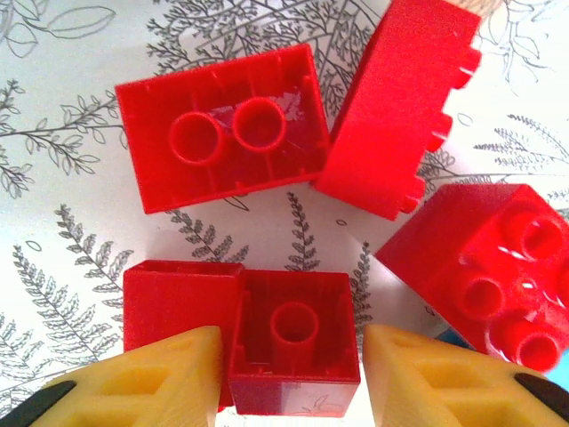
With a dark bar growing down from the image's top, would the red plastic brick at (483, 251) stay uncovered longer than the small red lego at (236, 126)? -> yes
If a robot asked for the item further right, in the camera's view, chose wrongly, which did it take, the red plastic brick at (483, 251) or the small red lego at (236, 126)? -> the small red lego
